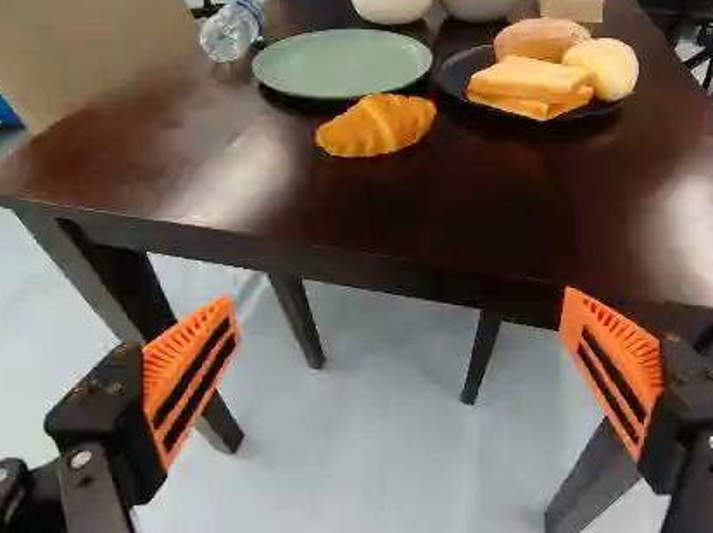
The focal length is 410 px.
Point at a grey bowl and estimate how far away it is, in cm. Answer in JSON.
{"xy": [482, 9], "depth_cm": 73.5}
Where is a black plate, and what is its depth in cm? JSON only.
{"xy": [461, 61], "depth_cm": 60.6}
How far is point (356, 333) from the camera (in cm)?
107.3
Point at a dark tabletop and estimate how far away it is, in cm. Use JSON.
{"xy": [233, 188], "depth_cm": 39.2}
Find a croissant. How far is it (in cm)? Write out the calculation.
Pixel: (375, 125)
Endpoints: (318, 125), (430, 125)
Size in pixels = 430 - 318 = 112 px
Real size ≈ 12.1 cm
Depth = focal length × real size / size in pixels = 410 × 12.1 / 112 = 44.3 cm
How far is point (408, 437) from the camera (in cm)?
88.7
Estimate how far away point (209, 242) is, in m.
0.368
